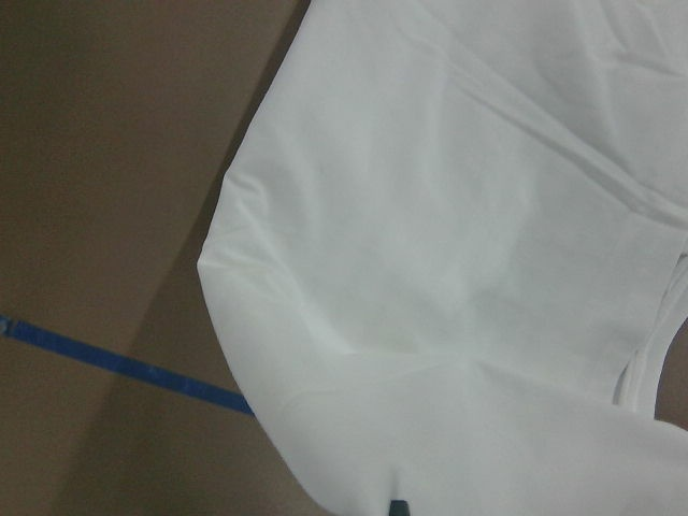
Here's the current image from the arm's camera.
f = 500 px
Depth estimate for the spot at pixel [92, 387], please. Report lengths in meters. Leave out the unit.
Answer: 0.282
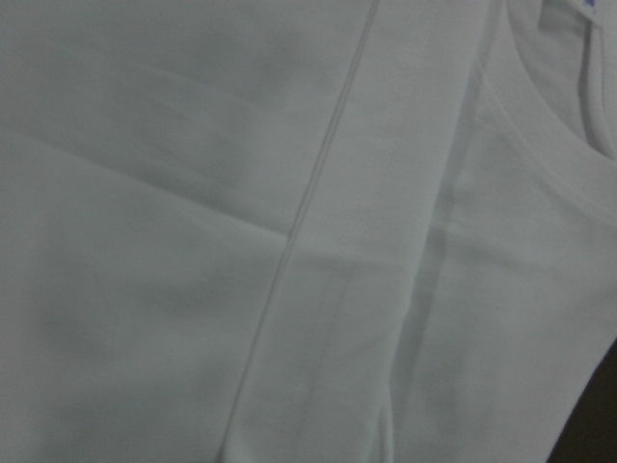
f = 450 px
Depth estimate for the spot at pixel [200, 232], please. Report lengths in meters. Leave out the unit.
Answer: 0.158
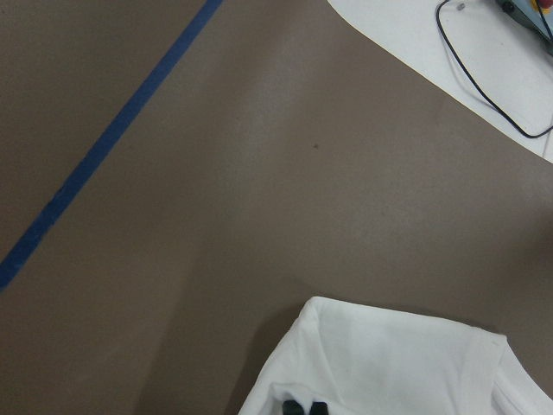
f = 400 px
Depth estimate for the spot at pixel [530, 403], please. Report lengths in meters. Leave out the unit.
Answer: 0.295
